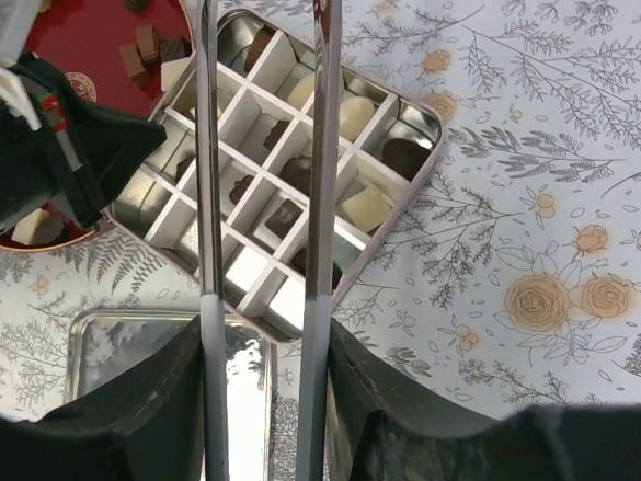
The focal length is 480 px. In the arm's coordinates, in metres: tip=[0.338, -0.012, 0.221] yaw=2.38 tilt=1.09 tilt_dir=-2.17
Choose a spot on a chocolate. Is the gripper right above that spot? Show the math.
Chocolate: at (404, 158)
Spot straight below the gripper: (266, 326)
Gap right in the image ≈ 0.043 m
Gap up in the image ≈ 0.130 m
Image right, in the arm's axes = (cos(yaw), sin(yaw)) = (cos(2.38), sin(2.38)) = (-0.724, 0.690)
Image up, in the arm's axes = (-sin(yaw), cos(yaw)) = (-0.690, -0.724)
Move = gap right · image right + gap up · image up = 0.043 · (-0.724, 0.690) + 0.130 · (-0.690, -0.724) = (-0.121, -0.064) m
Goal = tip + move = (0.338, -0.012) + (-0.121, -0.064) = (0.217, -0.076) m
Distance to move = √((-0.121)² + (-0.064)²) = 0.137 m
Lined up (within 0.02 m)? 0.137 ≥ 0.02, so no
